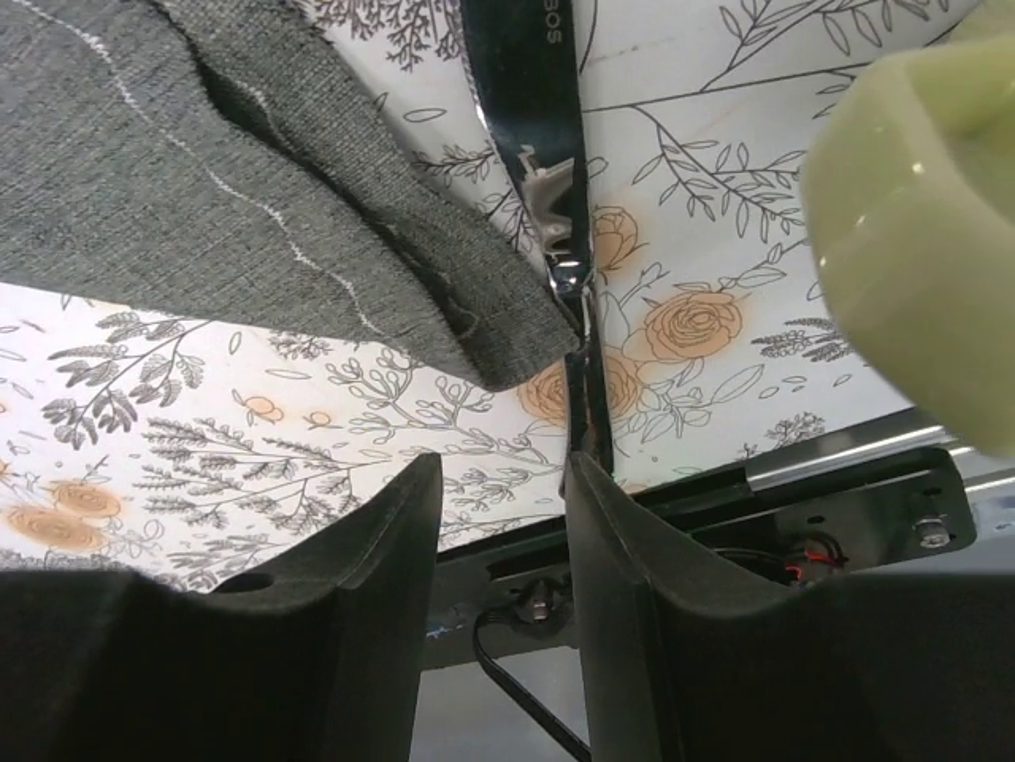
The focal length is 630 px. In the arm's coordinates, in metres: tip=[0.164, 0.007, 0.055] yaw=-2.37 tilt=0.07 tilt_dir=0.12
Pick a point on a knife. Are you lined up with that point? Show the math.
Knife: pixel (519, 40)
Where the gripper would land: (512, 347)
Gap right in the picture ≈ 0.001 m
Gap up in the picture ≈ 0.081 m
Picture right, in the arm's axes = (cos(yaw), sin(yaw)) = (cos(-2.37), sin(-2.37)) = (-0.717, -0.697)
Picture up, in the arm's axes = (-sin(yaw), cos(yaw)) = (0.697, -0.717)
Move = gap right * picture right + gap up * picture up = 0.001 * (-0.717, -0.697) + 0.081 * (0.697, -0.717) = (0.056, -0.059) m
Target = tip + move = (0.164, 0.007) + (0.056, -0.059) = (0.220, -0.052) m
Length of the move = sqrt(0.056^2 + (-0.059)^2) = 0.081 m
Lined up (within 0.02 m)? 0.081 >= 0.02, so no
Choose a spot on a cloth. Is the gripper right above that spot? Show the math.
Cloth: pixel (199, 165)
Where the gripper would land: (512, 347)
Gap right in the picture ≈ -0.071 m
Gap up in the picture ≈ 0.054 m
Picture right, in the arm's axes = (cos(yaw), sin(yaw)) = (cos(-2.37), sin(-2.37)) = (-0.717, -0.697)
Picture up, in the arm's axes = (-sin(yaw), cos(yaw)) = (0.697, -0.717)
Move = gap right * picture right + gap up * picture up = -0.071 * (-0.717, -0.697) + 0.054 * (0.697, -0.717) = (0.089, 0.011) m
Target = tip + move = (0.164, 0.007) + (0.089, 0.011) = (0.253, 0.018) m
Length of the move = sqrt(0.089^2 + 0.011^2) = 0.090 m
Lined up (within 0.02 m)? 0.090 >= 0.02, so no
